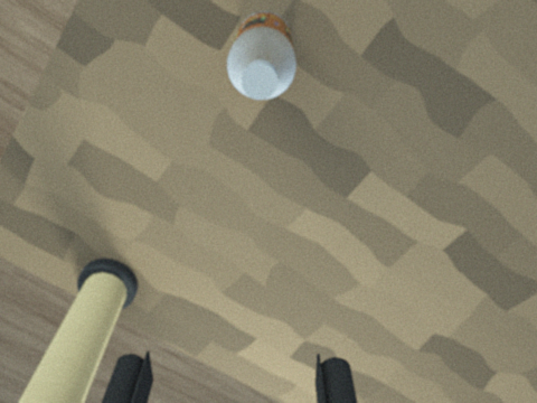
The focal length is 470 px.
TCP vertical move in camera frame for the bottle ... up
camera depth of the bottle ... 40.2 cm
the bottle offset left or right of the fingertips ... right by 0.4 cm
